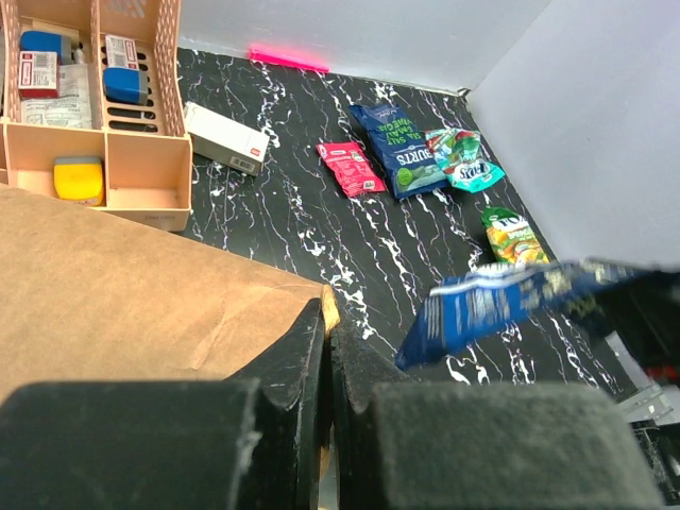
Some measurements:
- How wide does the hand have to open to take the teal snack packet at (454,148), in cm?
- 8.4 cm or so.
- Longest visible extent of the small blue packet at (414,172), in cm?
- Around 17.4 cm long.
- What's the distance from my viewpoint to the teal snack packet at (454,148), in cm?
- About 77.8 cm.
